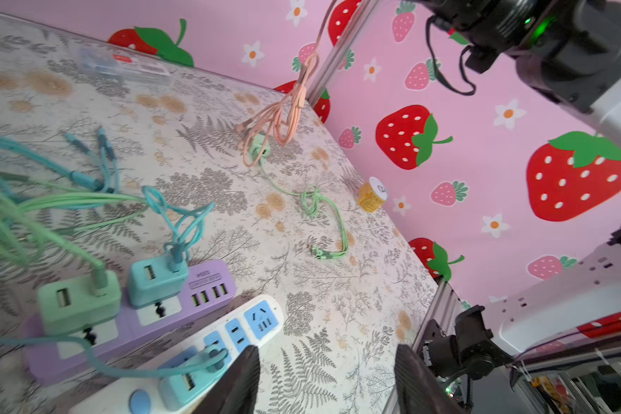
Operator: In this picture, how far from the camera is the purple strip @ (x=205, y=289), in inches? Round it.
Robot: 10
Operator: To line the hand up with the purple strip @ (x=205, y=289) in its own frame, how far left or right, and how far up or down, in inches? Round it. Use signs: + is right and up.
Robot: [-5, -4]
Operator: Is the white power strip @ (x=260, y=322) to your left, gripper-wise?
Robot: yes
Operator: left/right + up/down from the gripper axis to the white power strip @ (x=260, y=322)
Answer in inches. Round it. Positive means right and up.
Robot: [-3, -6]
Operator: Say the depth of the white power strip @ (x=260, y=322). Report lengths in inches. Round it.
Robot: 11
